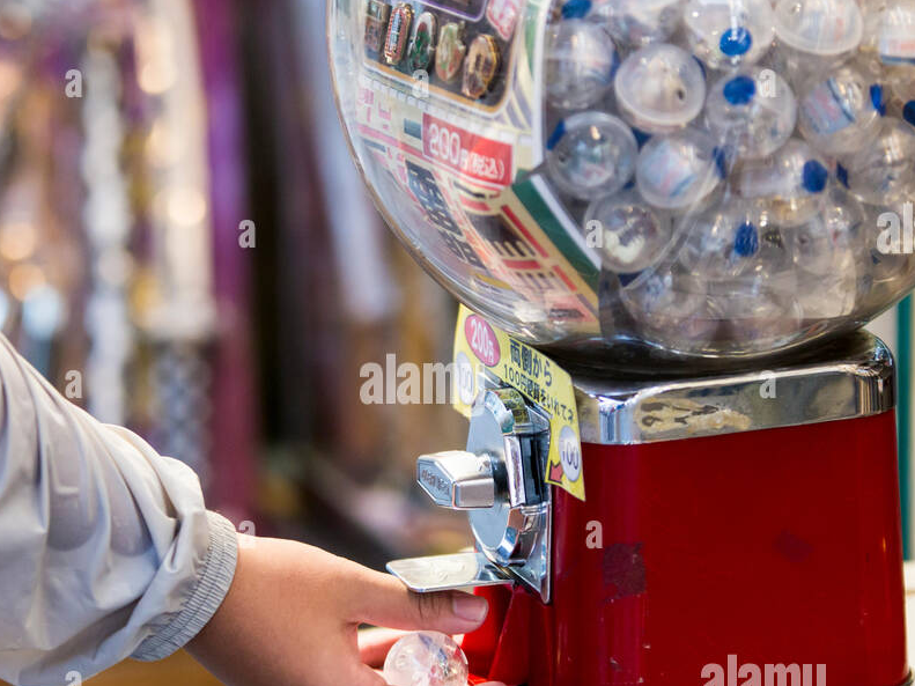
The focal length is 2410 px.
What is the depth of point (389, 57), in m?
1.074
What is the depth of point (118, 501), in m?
1.088
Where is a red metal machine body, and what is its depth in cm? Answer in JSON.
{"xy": [711, 575], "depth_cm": 108.7}
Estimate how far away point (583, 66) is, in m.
0.988
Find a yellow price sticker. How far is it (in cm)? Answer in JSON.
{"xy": [526, 382], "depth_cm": 111.5}
